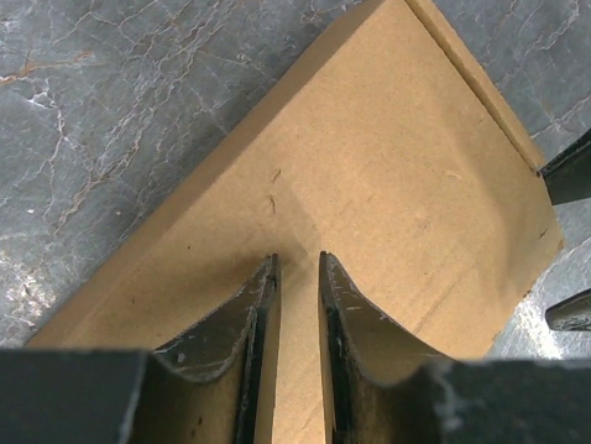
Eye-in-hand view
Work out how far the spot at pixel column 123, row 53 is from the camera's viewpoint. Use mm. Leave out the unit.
176
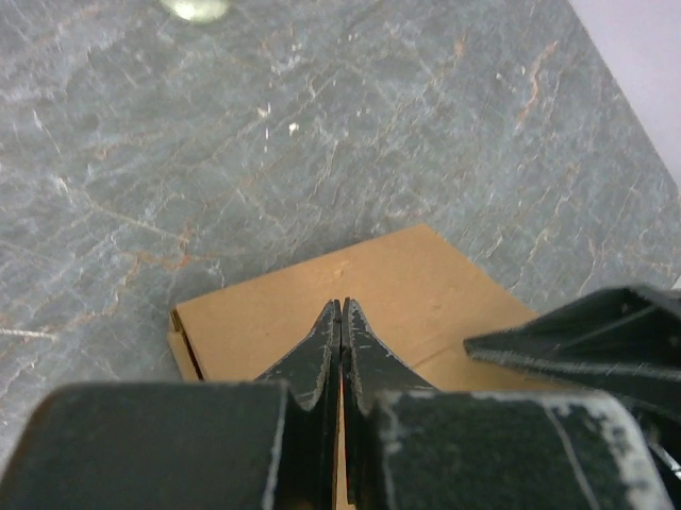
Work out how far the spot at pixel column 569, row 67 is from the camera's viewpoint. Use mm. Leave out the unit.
530
